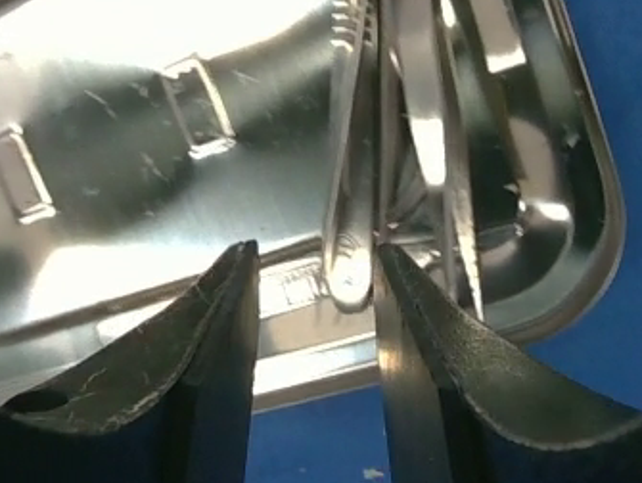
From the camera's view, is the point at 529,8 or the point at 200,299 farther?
the point at 529,8

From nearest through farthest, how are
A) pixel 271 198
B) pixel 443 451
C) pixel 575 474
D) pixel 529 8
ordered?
pixel 575 474
pixel 443 451
pixel 529 8
pixel 271 198

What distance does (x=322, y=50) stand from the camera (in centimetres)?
18.3

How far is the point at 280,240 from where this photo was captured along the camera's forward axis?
202 millimetres

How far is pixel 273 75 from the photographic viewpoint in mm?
188

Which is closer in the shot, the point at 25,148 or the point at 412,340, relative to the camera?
the point at 412,340

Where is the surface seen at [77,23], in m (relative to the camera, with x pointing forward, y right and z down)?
(0.195, -0.065, -0.058)

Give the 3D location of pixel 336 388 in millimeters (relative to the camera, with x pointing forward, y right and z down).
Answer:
(211, 4, 40)

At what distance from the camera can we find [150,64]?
194mm

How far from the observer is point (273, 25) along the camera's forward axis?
0.18m

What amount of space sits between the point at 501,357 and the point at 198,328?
3.9 centimetres

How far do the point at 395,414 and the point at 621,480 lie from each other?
7.6 centimetres

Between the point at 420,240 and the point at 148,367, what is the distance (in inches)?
4.24

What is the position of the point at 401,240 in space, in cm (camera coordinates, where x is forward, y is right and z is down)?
(18.6, 2.0, 0.0)

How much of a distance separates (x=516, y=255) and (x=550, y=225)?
1.1 centimetres

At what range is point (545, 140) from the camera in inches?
6.95

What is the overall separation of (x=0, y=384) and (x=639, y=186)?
0.19m

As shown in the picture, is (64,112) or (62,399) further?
(64,112)

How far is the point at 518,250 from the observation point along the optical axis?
0.19 meters

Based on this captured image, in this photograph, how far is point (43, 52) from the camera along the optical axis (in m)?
0.20

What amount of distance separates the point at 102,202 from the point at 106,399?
0.14 m

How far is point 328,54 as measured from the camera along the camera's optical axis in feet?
0.60

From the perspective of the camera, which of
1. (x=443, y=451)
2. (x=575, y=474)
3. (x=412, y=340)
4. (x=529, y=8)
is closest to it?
(x=575, y=474)
